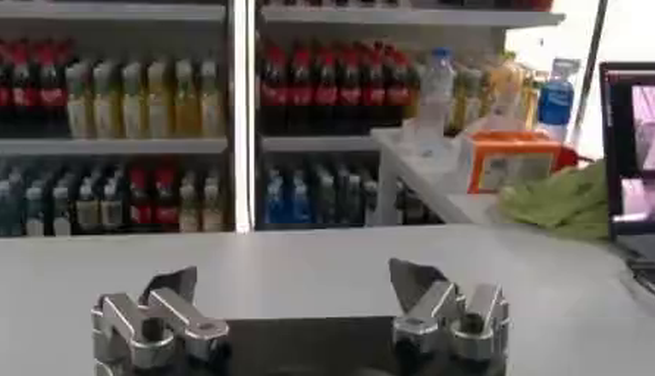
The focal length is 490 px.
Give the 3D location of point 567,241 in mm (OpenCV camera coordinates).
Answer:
(327, 73, 697)

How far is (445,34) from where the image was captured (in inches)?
68.42

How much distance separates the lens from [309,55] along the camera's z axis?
1.39 m

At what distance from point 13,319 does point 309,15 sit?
1.06 metres

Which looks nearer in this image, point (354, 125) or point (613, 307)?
point (613, 307)

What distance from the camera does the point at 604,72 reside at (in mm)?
701

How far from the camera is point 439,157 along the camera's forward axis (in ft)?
3.50

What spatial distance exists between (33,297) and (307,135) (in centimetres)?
97.3

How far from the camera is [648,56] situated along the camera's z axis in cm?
223.7

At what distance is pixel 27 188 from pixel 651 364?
57.91 inches

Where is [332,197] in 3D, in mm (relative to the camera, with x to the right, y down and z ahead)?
(12, 27, 1461)

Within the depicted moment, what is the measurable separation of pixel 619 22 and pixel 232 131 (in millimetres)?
1821

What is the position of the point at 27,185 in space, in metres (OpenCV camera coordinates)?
(-0.883, -0.006, 1.351)

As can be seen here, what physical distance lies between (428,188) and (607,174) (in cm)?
29.5

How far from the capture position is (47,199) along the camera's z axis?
1328 millimetres

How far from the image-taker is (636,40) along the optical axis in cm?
220.2

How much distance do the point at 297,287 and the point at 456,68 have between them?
3.745 ft

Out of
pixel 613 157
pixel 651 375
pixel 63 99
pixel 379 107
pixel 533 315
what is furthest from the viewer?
pixel 379 107

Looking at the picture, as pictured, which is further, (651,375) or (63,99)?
(63,99)

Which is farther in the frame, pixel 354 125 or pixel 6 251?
pixel 354 125

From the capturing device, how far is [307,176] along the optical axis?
1.55 m

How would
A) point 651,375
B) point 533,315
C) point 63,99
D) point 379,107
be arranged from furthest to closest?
point 379,107 > point 63,99 > point 533,315 > point 651,375

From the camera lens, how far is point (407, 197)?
60.27 inches
